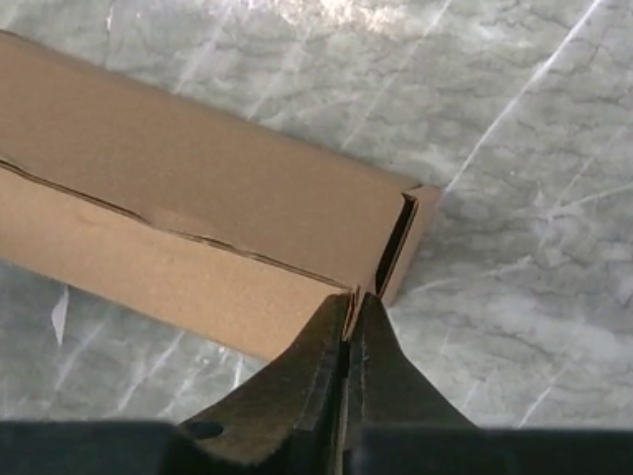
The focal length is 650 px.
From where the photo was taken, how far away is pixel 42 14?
10.21 inches

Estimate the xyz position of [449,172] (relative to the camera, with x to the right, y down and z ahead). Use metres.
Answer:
(0.048, -0.024, 0.232)

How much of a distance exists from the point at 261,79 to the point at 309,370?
0.165 m

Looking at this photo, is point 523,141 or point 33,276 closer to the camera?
point 523,141

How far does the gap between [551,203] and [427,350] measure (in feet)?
0.236

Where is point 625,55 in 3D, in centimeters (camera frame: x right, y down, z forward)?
(10.4, -6.2, 21.0)

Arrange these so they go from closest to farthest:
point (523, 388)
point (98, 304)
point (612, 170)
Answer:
point (612, 170) → point (523, 388) → point (98, 304)

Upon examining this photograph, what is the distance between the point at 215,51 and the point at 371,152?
7.0 cm

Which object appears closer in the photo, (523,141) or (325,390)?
(325,390)

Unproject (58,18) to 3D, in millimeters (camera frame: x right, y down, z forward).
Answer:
(-99, -84, 258)

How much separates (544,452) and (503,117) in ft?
0.677

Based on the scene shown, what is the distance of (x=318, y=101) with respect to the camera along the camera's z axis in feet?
0.783

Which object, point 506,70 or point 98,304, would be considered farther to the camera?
point 98,304

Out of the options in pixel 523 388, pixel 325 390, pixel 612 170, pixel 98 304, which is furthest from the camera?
pixel 98 304

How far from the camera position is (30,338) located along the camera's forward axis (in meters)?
0.289

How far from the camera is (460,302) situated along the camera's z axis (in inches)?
9.44

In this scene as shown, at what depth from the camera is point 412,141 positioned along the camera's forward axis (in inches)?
9.17

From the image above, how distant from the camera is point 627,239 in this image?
0.221 m

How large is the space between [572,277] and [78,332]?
0.662ft

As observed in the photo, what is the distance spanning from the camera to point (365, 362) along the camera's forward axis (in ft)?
0.331

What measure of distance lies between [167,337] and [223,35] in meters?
0.122

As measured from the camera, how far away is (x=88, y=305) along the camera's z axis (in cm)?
27.9

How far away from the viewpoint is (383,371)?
96 mm
